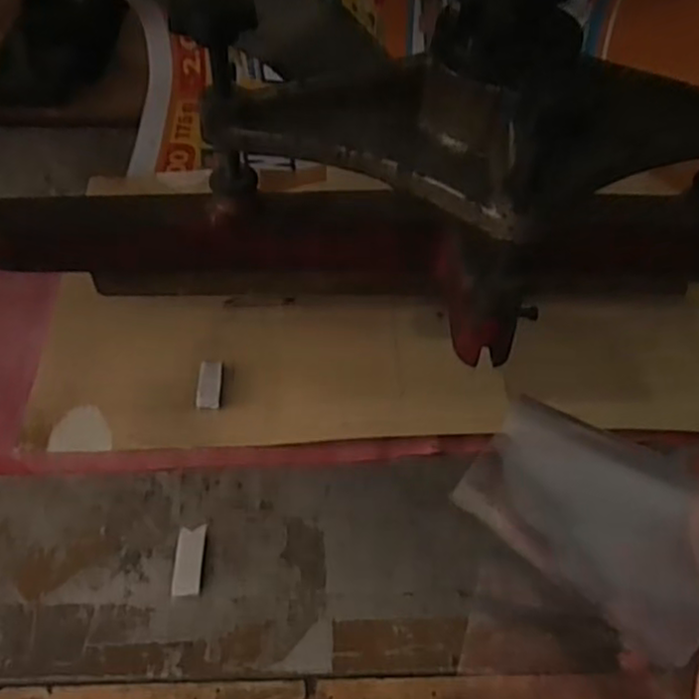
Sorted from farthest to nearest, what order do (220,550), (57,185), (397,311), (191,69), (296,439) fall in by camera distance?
1. (191,69)
2. (57,185)
3. (397,311)
4. (296,439)
5. (220,550)

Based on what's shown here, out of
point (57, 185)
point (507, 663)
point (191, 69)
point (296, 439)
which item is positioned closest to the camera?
point (507, 663)

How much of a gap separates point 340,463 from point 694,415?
19.4 centimetres

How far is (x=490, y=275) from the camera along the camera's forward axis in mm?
306

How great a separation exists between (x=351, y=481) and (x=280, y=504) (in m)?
0.038

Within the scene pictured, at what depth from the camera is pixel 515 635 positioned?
28.5cm

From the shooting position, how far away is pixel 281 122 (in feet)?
1.008

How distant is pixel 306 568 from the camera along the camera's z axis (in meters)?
0.324

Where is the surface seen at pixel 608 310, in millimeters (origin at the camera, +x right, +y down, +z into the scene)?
(152, -23, 417)

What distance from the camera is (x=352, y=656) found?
30.0 centimetres

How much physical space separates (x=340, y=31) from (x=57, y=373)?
23.9 cm

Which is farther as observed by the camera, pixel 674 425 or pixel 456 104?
pixel 674 425

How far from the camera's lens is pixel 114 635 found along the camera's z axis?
0.303 meters

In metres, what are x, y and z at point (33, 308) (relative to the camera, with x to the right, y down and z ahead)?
(-0.191, -0.025, 0.428)

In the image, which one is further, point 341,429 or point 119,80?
point 119,80

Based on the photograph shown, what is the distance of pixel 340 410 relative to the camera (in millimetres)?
380

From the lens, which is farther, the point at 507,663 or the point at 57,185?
the point at 57,185

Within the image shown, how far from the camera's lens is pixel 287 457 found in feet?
1.195

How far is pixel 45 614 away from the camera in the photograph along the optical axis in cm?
30.8

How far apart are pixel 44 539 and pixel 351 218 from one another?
8.36 inches

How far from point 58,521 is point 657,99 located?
0.335 metres

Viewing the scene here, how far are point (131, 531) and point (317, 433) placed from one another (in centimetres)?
10.3

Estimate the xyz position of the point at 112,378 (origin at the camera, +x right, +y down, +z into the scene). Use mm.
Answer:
(-130, 16, 388)
